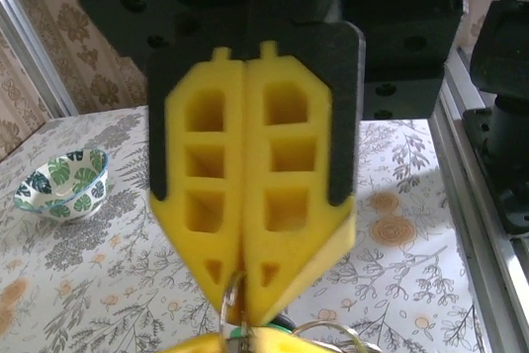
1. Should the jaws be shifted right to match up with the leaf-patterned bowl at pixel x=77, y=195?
no
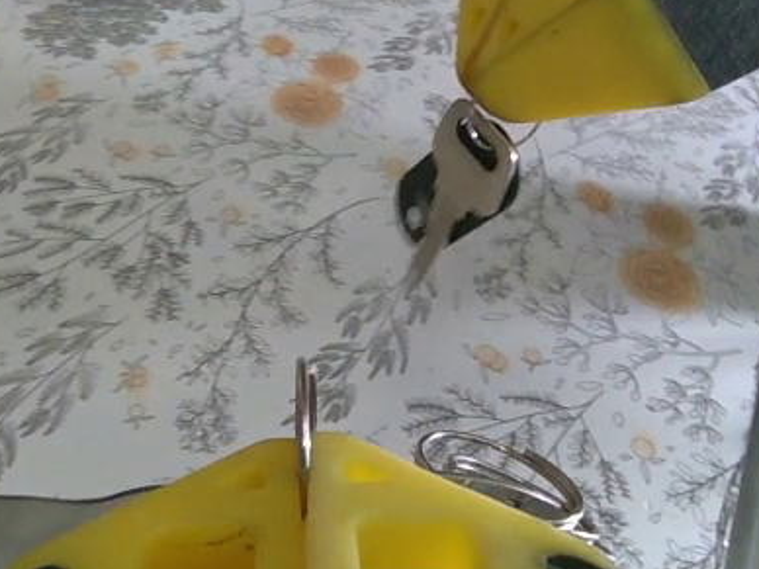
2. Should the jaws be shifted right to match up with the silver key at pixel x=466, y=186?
yes
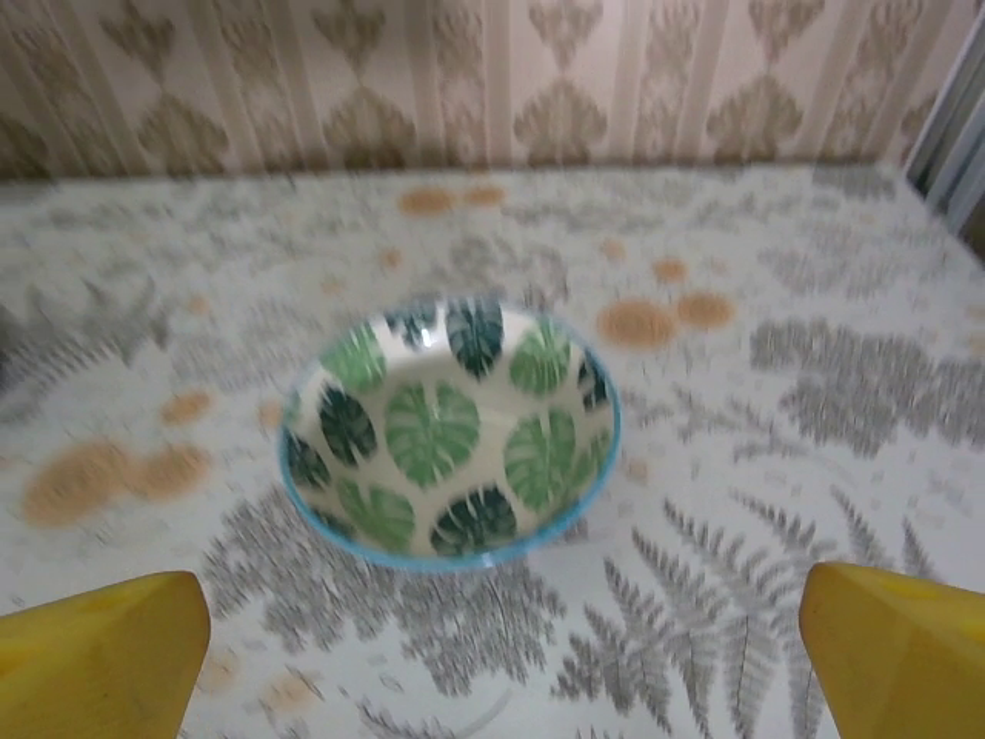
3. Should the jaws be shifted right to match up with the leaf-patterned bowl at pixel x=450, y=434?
no
